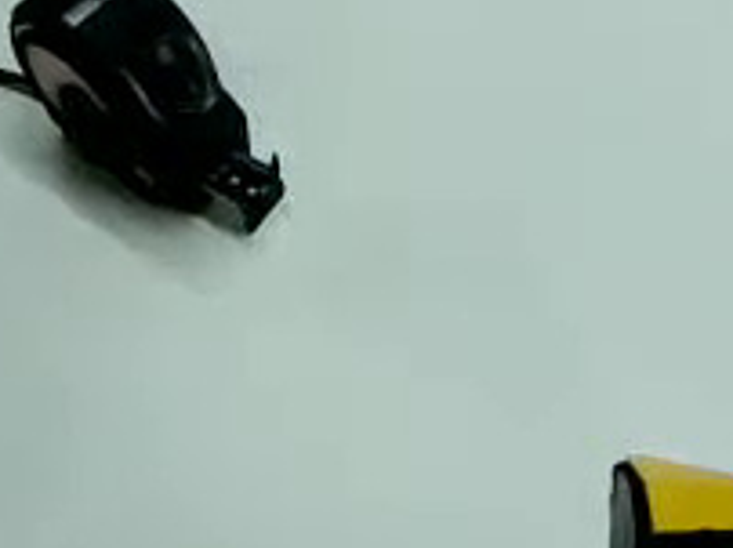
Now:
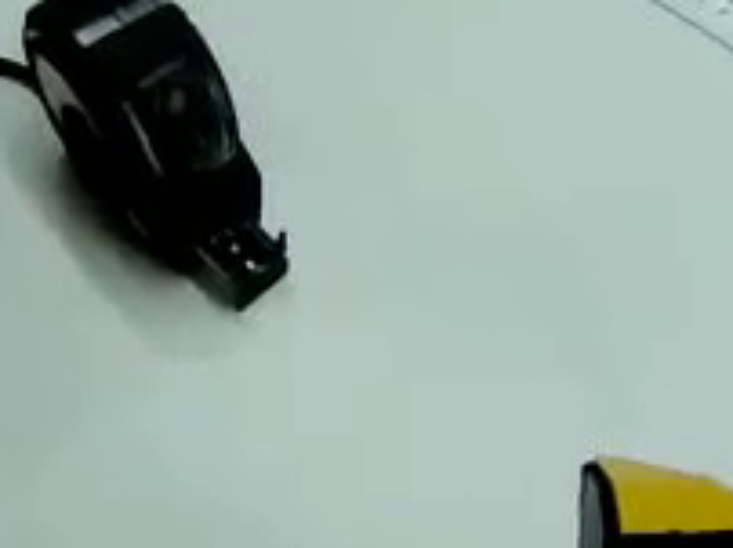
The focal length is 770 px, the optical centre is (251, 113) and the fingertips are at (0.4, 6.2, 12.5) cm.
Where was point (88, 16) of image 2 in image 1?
[71, 1]
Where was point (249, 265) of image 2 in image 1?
[251, 191]
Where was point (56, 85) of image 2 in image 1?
[53, 68]
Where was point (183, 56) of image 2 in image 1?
[162, 18]
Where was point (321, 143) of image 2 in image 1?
[286, 80]
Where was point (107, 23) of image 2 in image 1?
[88, 4]
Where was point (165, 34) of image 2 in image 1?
[142, 3]
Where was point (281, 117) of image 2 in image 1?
[244, 65]
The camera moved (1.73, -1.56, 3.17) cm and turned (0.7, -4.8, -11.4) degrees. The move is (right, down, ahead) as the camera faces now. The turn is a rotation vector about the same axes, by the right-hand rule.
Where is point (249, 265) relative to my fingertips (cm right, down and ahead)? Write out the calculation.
Match in image 1: (251, 191)
Lens distortion: small
Without the rotation = (251, 191) rotated by (-0.7, 4.8, 11.4) degrees = (299, 206)
Disparity in y = 206 − 265 = -59 px
Pixels from centre = 206 − 113 = 93 px
Depth = (focal length × move down − pixels from centre × move ahead) / disparity = (770 × (-1.56) − 93 × 3.17) / (-59) = (-1201.2 − 294.81) / (-59) = -1496.01 / (-59) = 25.4 cm
Right of the camera = (x − centre x) × depth / focal length = (249 − 251) × 25.4 / 770 = -0.1 cm
Down from the camera = (y − centre y) × depth / focal length = (265 − 113) × 25.4 / 770 = 5.0 cm
Offset = (right, down, depth) − fingertips = (-0.1, 5.0, 25.4) − (0.4, 6.2, 12.5) = (-0.5, -1.2, 12.9) cm
Between the fingers? no
